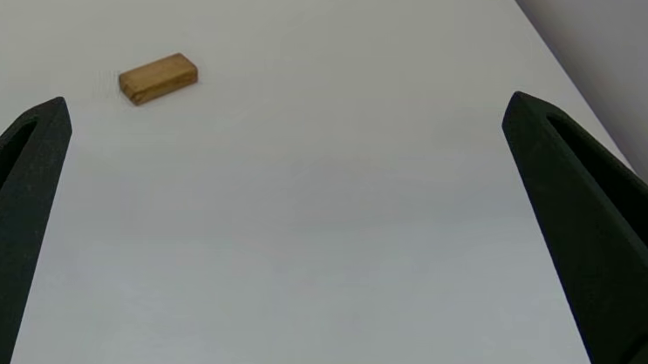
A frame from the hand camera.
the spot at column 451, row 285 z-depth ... 0.40 m
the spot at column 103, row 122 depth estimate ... 0.44 m
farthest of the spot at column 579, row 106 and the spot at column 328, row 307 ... The spot at column 579, row 106
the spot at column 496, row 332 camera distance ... 0.38 m
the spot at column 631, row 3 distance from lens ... 0.55 m
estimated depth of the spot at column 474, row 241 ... 0.43 m
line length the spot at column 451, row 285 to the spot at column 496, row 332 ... 0.04 m
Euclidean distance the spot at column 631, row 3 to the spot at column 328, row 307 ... 0.40 m
